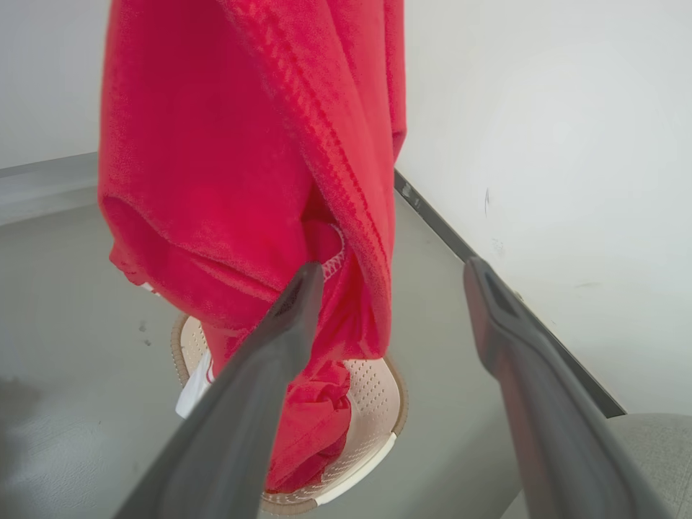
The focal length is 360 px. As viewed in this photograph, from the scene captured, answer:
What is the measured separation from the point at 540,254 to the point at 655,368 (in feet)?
0.97

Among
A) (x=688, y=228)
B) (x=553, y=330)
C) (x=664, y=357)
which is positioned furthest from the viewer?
(x=553, y=330)

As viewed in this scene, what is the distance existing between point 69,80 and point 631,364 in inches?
49.73

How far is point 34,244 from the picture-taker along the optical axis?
2.371 feet

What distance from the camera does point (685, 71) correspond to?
0.46 m

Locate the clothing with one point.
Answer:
[238, 143]

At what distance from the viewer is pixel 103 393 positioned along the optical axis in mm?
573

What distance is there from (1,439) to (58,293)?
25.2 cm

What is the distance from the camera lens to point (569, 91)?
0.59 meters

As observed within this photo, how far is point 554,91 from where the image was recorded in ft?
2.00

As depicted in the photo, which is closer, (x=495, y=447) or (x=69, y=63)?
(x=495, y=447)

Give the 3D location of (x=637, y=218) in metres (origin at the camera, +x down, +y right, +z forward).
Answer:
(-0.070, 0.486, 0.552)

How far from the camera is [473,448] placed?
1.990ft

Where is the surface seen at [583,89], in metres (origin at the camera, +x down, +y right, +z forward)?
(-0.283, 0.394, 0.570)

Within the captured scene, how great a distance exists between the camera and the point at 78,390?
0.57m

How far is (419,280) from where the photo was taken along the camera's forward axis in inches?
33.13

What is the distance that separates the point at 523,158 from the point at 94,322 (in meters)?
0.85

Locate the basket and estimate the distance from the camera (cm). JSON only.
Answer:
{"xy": [374, 392], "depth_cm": 53.1}

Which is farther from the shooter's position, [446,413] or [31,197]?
[31,197]
